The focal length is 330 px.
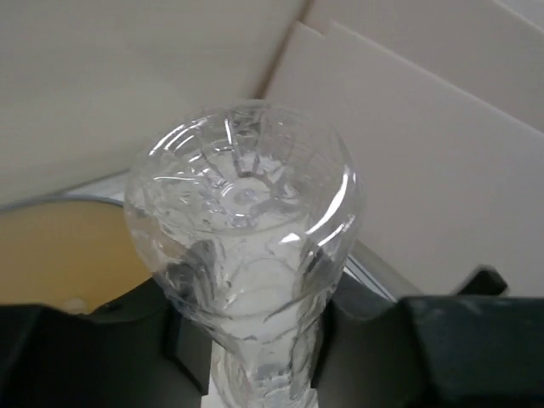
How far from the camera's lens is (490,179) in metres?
0.624

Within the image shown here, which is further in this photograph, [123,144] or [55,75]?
[123,144]

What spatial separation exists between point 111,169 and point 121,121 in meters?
0.122

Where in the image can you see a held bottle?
(246,212)

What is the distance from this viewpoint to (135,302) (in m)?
0.079

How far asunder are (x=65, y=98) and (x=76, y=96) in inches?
0.67

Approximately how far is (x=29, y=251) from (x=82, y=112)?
0.271 metres

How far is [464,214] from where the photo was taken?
0.670 m

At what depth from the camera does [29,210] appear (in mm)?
323

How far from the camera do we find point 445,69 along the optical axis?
0.613 metres

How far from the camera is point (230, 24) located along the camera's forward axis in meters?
0.621

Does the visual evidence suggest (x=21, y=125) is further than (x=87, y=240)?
Yes

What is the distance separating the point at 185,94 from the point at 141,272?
41.4 cm

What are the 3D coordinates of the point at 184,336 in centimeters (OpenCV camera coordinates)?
(-2.1, 3.0, 7.9)

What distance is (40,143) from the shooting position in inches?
20.36

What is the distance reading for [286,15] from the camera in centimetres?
71.9

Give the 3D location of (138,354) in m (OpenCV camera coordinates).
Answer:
(-0.022, 0.024, 0.053)

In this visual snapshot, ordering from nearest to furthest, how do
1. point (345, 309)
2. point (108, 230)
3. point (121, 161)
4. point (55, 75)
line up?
1. point (345, 309)
2. point (108, 230)
3. point (55, 75)
4. point (121, 161)
